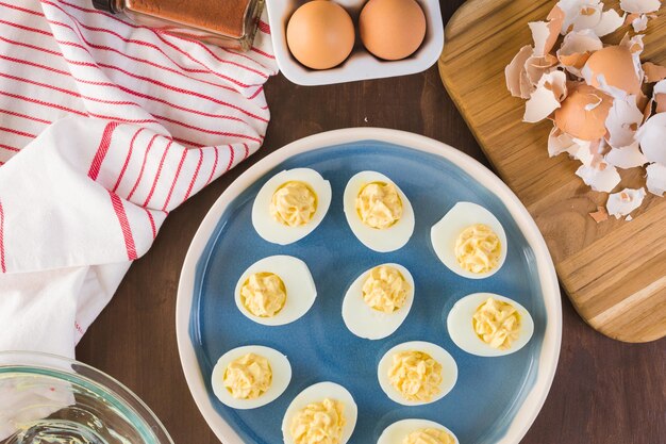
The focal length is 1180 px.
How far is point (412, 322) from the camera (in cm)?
75.8
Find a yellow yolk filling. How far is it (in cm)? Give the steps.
Location: (415, 375)
Edge pixels: (393, 358), (438, 392)
Apparent size = √((438 − 393)² + (392 − 358)²) = 56 px
Physical size ≈ 3.6 cm
Distance = focal length × physical size ÷ apparent size = 1180 × 3.6 ÷ 56 = 75.9 cm
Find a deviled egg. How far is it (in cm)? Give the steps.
Location: (489, 325)
Edge pixels: (447, 319), (533, 329)
Apparent size = √((533 − 447)² + (329 − 319)²) = 87 px
Physical size ≈ 5.5 cm
Distance = focal length × physical size ÷ apparent size = 1180 × 5.5 ÷ 87 = 74.6 cm
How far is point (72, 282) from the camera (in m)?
0.747
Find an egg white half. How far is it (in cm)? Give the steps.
Location: (467, 328)
Edge pixels: (447, 321), (533, 331)
Apparent size = √((533 − 447)² + (331 − 321)²) = 87 px
Physical size ≈ 5.5 cm
Distance = focal length × physical size ÷ apparent size = 1180 × 5.5 ÷ 87 = 74.6 cm
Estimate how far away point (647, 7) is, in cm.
75.1
